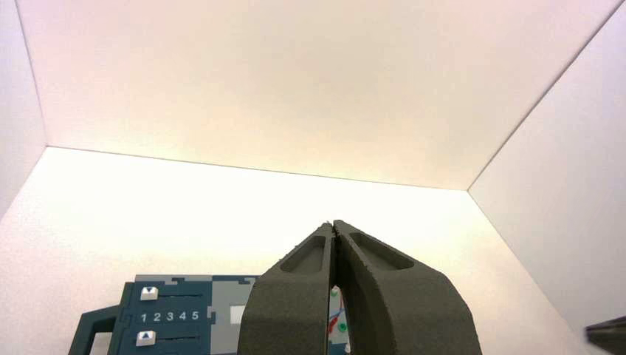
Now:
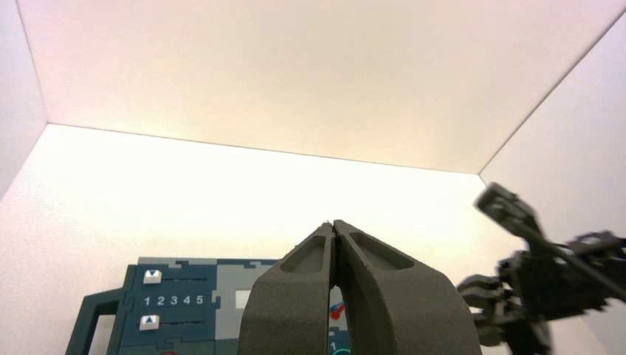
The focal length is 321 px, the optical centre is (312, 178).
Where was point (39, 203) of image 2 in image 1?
[38, 222]
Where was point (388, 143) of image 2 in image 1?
[379, 161]
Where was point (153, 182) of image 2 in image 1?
[150, 201]
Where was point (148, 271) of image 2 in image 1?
[144, 288]
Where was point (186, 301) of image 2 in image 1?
[182, 317]
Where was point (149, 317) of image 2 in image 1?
[146, 333]
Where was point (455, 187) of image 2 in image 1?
[445, 202]
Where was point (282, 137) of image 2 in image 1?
[276, 156]
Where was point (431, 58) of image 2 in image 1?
[417, 79]
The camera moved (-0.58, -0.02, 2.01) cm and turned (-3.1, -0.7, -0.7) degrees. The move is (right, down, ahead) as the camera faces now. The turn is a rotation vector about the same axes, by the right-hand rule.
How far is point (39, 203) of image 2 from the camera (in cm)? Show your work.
Same point in image 1: (38, 222)
Lens distortion: small
Without the rotation = (38, 222) rotated by (3.1, 0.7, 0.7) degrees = (46, 201)
Disparity in x = 46 − 39 = 7 px, too small to triangulate
Depth ≈ 51.8 cm
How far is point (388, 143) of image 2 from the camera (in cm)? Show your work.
Same point in image 1: (379, 161)
Lens distortion: small
Without the rotation = (379, 161) rotated by (3.1, 0.7, 0.7) degrees = (384, 144)
Disparity in x = 384 − 388 = -4 px, too small to triangulate
Depth ≈ 83.2 cm
